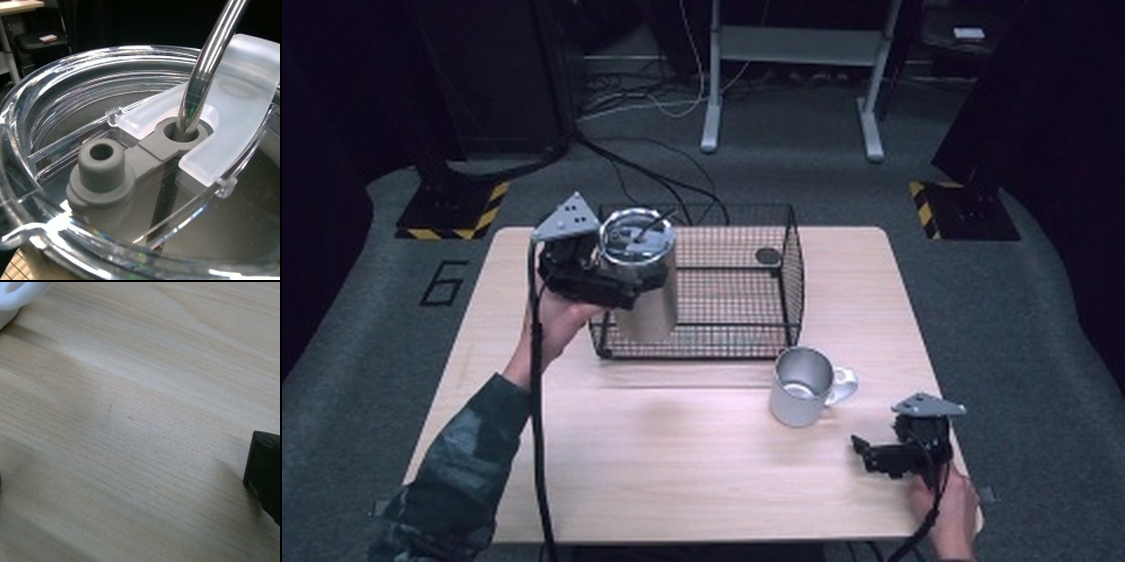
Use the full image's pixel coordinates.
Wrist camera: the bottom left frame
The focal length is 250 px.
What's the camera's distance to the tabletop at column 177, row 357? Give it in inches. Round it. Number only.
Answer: 5
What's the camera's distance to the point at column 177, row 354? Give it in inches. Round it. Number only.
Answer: 5
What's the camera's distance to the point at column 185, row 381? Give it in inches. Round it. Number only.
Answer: 5
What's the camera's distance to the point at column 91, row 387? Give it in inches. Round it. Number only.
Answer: 5
